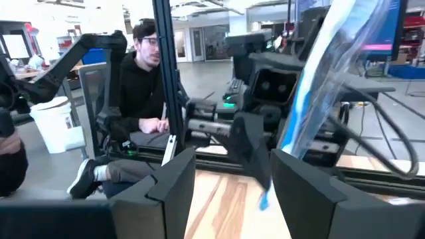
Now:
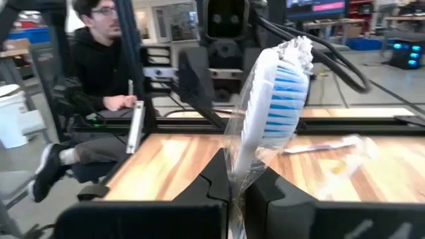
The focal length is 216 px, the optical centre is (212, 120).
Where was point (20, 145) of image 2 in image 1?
[62, 152]
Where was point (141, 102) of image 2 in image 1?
[174, 136]
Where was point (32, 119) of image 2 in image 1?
[76, 136]
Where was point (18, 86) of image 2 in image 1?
[67, 98]
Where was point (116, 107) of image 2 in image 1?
[149, 130]
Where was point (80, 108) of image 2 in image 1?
[117, 136]
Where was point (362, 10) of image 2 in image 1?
[409, 36]
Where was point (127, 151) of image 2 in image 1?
hidden
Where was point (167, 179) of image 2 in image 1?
[193, 224]
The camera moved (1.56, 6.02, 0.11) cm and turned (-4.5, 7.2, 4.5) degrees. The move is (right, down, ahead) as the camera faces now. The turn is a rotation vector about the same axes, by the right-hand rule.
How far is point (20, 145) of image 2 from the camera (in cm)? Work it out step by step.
Same point in image 1: (62, 152)
Lens distortion: small
With the camera's turn undone = (62, 152) rotated by (4.5, -7.2, -4.5) degrees = (23, 151)
Disparity in y = 151 - 145 = 6 px, too small to triangulate
Depth ~ 223.3 cm
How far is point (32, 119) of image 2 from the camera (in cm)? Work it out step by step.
Same point in image 1: (76, 136)
Lens distortion: small
With the camera's turn undone = (76, 136) rotated by (4.5, -7.2, -4.5) degrees = (37, 132)
Disparity in y = 132 - 119 = 13 px
Pixels from centre = 132 - 120 = 12 px
Depth = (focal length * move down - pixels from centre * move ahead) / disparity = (216 * 6.02 - 12 * 0.11) / 13 = (1300.32 - 1.32) / 13 = 1299 / 13 = 99.9 cm
